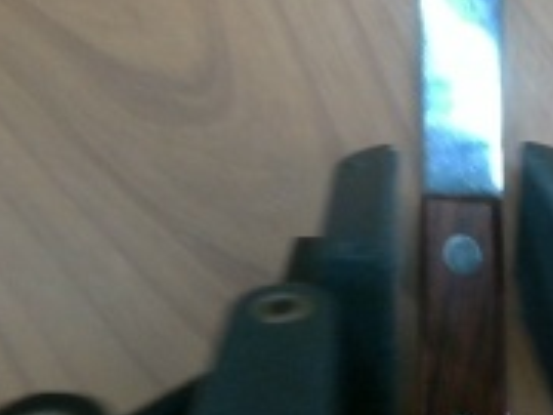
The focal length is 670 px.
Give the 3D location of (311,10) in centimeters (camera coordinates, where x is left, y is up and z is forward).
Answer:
(-0.7, 3.6, 12.2)

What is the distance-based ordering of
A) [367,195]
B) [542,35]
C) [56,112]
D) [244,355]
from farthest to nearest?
[56,112] > [542,35] > [367,195] > [244,355]

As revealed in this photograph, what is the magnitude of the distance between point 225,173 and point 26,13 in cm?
5.3

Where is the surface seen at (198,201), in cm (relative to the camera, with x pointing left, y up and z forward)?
(1.3, 0.1, 12.5)

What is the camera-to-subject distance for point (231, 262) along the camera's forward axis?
0.122 metres

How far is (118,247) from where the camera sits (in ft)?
0.422

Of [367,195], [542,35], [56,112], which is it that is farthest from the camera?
[56,112]

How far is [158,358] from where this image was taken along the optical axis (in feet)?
0.409

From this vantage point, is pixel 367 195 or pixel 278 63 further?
pixel 278 63

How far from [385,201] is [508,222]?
0.021 m

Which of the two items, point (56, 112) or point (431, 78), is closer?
point (431, 78)

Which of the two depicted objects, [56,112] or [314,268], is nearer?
[314,268]

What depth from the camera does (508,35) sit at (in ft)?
0.354

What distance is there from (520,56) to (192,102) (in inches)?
2.37

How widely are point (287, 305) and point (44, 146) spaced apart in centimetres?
7.9

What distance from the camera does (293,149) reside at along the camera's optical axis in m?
0.121

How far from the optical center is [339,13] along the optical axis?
0.121m

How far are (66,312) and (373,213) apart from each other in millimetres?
71

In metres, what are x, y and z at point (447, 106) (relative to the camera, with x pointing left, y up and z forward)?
(-0.024, 0.014, 0.092)

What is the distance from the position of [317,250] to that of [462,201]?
2.4 centimetres

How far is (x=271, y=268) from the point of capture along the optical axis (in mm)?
120

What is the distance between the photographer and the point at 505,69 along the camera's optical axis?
0.102 meters

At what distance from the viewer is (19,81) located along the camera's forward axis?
0.138 metres
